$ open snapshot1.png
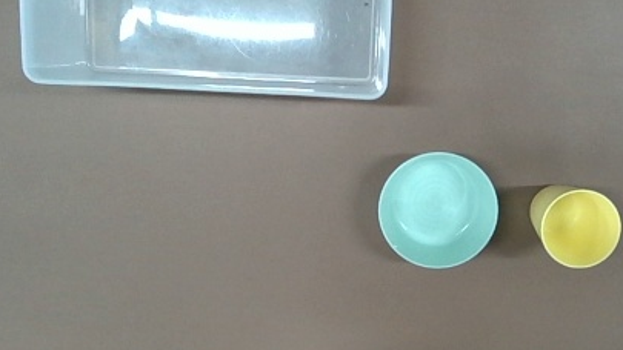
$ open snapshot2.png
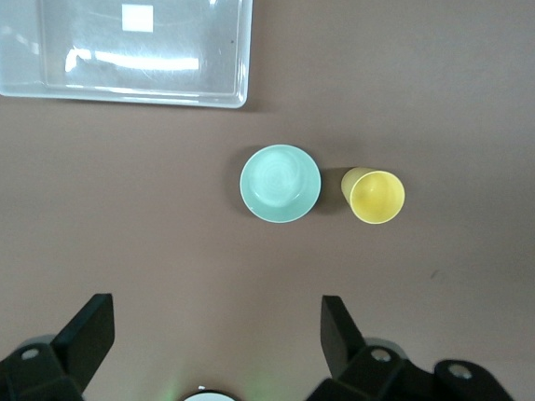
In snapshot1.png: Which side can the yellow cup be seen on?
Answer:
Right
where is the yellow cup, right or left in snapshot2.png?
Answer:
Right
